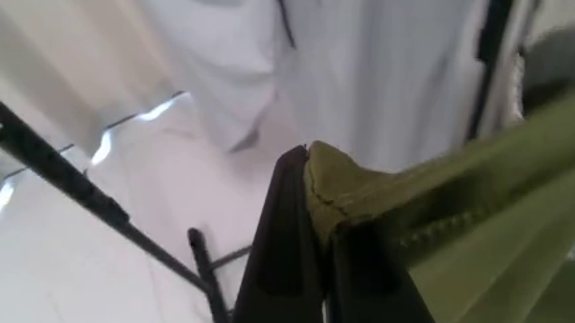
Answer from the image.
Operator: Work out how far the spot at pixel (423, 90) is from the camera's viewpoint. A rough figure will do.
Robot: Maybe 50 centimeters.
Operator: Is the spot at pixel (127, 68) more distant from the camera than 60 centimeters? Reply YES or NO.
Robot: YES
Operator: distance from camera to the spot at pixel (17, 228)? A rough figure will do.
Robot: It's about 133 centimeters away.
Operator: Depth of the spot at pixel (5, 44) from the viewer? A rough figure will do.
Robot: Roughly 108 centimeters.
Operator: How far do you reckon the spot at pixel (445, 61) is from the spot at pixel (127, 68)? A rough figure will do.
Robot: I'd say 109 centimeters.
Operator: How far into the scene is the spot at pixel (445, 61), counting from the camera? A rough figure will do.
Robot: Its depth is about 45 centimeters.
